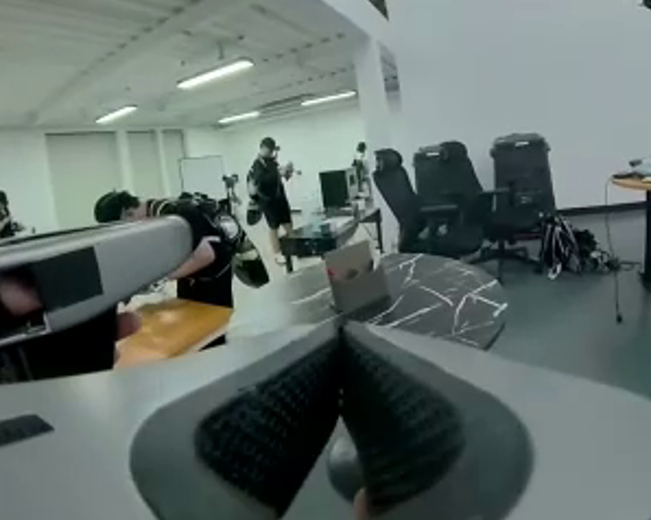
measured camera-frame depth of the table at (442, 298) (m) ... 1.00
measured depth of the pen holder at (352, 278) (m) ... 1.03
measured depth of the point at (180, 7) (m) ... 2.34
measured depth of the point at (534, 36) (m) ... 2.85
